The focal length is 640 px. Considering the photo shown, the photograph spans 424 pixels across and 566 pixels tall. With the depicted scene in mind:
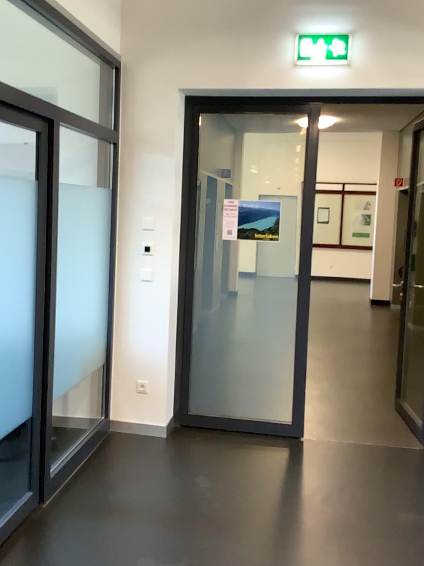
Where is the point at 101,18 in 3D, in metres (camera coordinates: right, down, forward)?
(-0.70, -1.68, 3.92)

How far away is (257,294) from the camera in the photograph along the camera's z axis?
478cm

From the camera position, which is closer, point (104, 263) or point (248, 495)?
point (248, 495)

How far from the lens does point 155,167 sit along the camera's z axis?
171 inches

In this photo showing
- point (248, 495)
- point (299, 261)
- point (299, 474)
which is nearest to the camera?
point (248, 495)

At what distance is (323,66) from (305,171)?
2.44ft

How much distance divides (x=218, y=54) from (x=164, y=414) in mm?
2524

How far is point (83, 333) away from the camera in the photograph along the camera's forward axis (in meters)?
4.36

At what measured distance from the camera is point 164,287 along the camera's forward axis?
4408mm

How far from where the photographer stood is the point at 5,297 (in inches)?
123

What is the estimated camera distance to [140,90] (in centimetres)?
433

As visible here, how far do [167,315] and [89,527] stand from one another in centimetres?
159

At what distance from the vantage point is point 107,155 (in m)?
4.44

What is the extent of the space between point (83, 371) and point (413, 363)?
8.28 feet

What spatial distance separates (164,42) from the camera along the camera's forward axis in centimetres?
426

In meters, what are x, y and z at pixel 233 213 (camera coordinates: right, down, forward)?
(0.16, -0.51, 4.64)

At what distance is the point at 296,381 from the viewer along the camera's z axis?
4.63 metres

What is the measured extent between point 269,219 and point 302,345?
37.0 inches

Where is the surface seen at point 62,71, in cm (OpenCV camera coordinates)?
(-103, -146, 431)

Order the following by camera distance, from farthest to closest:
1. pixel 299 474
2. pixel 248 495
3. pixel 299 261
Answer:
pixel 299 261, pixel 299 474, pixel 248 495

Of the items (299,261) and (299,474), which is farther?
(299,261)

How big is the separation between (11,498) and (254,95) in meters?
2.90
